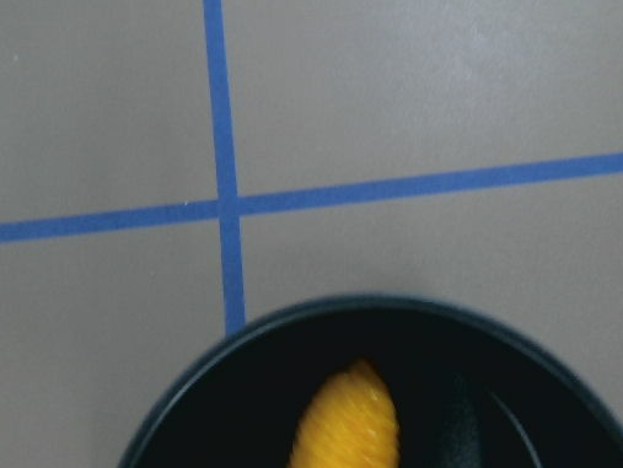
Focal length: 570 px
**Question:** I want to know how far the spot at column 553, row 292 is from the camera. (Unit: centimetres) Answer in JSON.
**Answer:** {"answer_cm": 26.4}

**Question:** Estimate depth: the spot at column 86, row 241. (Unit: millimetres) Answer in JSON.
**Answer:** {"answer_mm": 282}

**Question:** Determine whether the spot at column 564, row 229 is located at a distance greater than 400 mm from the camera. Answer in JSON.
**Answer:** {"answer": false}

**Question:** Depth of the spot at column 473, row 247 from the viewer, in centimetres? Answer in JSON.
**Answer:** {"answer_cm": 27.0}

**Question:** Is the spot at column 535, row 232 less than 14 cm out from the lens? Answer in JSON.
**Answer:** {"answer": false}

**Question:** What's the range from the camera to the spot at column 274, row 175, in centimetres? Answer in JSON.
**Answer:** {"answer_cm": 28.3}

